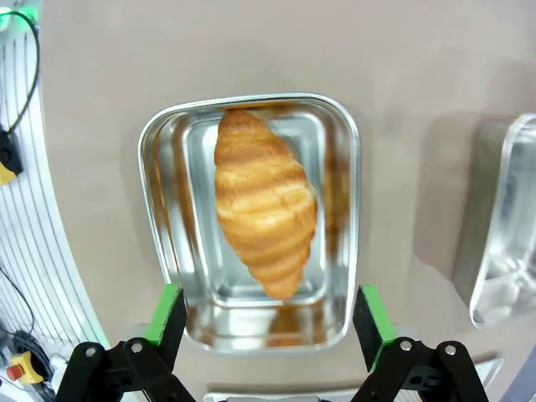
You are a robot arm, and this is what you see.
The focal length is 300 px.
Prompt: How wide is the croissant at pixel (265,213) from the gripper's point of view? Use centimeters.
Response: 7 cm

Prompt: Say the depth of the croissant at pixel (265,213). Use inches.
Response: Its depth is about 7 in.

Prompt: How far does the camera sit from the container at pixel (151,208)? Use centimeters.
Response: It's roughly 18 cm from the lens.

